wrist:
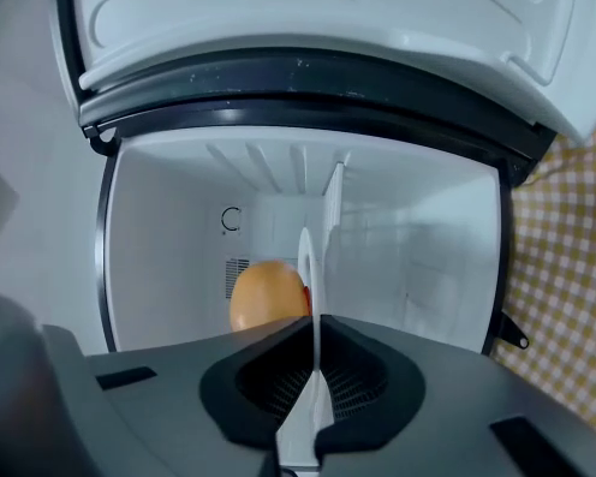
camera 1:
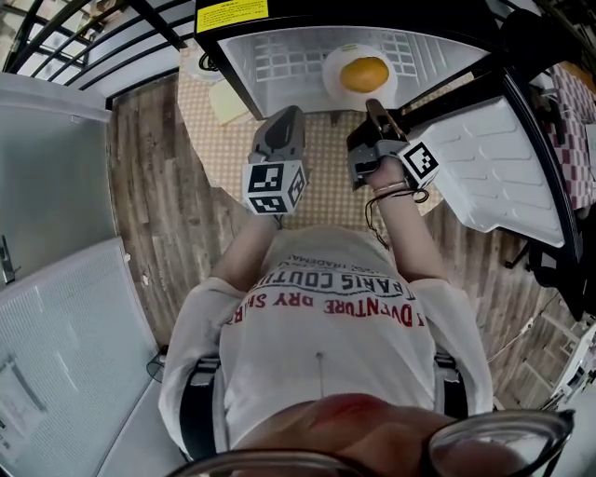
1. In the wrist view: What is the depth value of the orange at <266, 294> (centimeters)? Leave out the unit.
12.7
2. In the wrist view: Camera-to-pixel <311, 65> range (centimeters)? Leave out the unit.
8.1
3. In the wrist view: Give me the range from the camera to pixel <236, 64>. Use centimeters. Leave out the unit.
8.1
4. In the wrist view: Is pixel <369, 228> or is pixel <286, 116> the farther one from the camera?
pixel <369, 228>
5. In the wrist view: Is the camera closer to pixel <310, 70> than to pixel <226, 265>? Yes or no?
Yes.
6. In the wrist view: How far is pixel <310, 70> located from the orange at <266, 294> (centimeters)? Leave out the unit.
14.8
